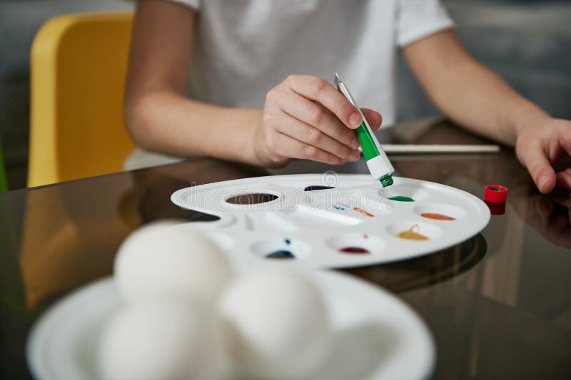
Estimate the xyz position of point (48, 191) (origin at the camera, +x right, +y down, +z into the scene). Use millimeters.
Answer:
(-229, 1, 528)

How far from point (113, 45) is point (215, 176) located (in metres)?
0.54

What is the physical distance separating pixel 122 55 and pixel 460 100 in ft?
2.01

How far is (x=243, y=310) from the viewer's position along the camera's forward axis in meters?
0.22

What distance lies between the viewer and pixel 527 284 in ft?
1.20

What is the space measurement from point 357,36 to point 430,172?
45cm

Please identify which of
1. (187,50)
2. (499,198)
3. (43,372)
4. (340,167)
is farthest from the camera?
(187,50)

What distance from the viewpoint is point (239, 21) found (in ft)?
2.89

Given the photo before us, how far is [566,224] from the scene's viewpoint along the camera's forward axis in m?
0.48

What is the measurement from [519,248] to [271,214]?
19 centimetres

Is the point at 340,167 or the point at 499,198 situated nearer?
the point at 499,198

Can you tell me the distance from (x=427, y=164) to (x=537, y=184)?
12cm

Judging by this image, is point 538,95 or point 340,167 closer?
point 340,167

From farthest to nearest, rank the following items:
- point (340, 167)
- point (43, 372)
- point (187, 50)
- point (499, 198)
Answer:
point (187, 50)
point (340, 167)
point (499, 198)
point (43, 372)

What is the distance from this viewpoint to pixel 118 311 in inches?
9.8

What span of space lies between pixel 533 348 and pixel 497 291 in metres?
0.06

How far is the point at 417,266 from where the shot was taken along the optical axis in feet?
1.23

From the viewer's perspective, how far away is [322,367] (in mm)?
242

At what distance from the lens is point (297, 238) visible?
39 centimetres

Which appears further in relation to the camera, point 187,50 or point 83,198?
point 187,50

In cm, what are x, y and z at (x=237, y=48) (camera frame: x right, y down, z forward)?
(-8, -23, 90)

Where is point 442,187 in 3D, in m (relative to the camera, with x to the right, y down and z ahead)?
(0.15, 0.00, 0.52)

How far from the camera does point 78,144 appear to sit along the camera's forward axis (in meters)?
0.94
